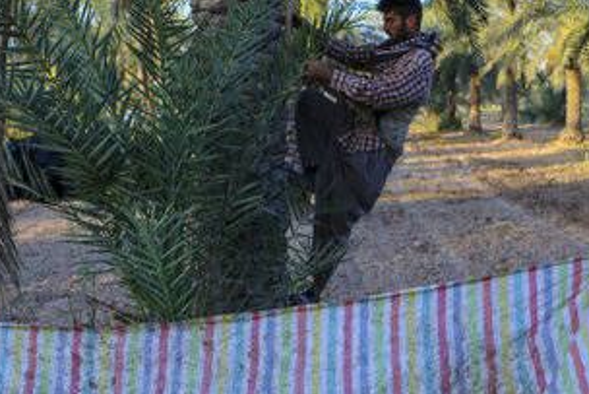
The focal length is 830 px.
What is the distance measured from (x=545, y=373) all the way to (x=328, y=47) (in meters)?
2.24

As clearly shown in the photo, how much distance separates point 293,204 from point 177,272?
144cm

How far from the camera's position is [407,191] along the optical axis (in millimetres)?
17822

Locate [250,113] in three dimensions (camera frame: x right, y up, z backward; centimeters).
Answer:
(-23, 43, -429)

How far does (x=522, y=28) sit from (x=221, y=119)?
25902mm

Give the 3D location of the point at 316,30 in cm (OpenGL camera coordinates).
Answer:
(11, 88, -442)

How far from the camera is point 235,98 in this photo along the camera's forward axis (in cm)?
398

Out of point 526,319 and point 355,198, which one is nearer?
point 526,319

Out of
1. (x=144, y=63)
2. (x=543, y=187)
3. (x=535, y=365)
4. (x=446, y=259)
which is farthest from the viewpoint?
(x=543, y=187)

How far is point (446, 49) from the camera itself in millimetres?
35761

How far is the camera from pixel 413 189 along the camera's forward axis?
18.2 meters

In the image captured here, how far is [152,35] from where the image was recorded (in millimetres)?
4348

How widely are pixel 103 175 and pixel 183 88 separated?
58 centimetres

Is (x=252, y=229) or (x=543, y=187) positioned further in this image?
(x=543, y=187)

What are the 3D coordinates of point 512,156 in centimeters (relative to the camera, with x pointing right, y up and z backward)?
(698, 133, -2776)

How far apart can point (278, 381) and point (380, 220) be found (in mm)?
10501

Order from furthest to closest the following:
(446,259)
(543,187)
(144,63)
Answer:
(543,187) > (446,259) > (144,63)

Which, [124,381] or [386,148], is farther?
[386,148]

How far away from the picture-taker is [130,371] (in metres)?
3.25

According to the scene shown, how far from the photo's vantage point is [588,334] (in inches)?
124

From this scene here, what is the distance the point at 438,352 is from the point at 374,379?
0.26 meters

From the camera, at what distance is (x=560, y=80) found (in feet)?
131

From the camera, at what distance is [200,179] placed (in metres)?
3.93
